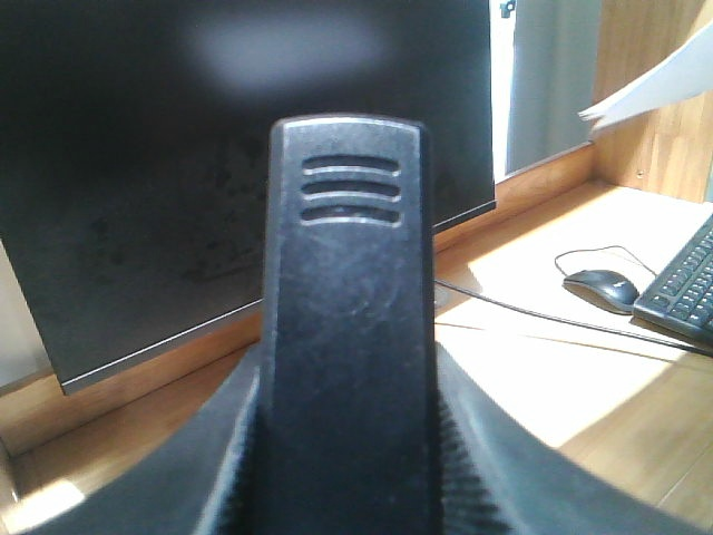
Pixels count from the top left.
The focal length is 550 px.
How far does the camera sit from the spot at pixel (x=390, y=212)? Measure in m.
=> The spot at pixel (x=390, y=212) sits about 0.097 metres away.
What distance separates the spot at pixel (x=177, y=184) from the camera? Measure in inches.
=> Estimated at 18.8 inches.
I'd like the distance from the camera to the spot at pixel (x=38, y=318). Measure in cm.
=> Roughly 44.2 centimetres.
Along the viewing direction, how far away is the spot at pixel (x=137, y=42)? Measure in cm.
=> 43.0 centimetres, roughly.
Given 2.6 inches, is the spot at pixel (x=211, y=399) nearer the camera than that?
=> No.
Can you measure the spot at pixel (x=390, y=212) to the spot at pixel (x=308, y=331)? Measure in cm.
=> Approximately 2.5 centimetres.
